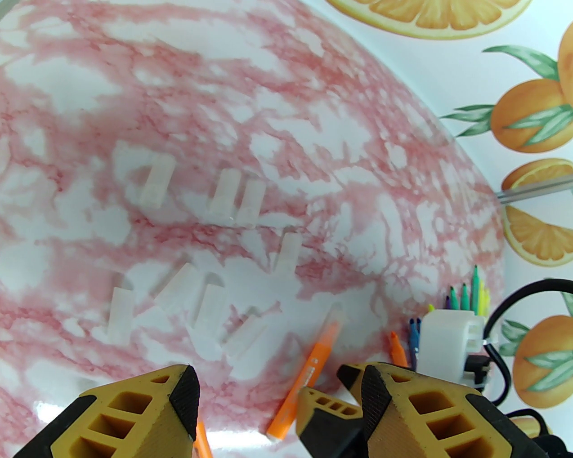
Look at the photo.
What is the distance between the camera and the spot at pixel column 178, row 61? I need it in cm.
21.7 centimetres.
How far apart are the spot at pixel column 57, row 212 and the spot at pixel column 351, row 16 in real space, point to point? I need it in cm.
46.5 centimetres.
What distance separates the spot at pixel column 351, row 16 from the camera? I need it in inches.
14.8 inches.
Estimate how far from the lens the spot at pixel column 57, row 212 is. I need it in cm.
15.1 centimetres.
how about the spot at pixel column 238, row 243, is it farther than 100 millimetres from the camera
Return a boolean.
True
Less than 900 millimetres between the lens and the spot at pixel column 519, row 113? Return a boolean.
True
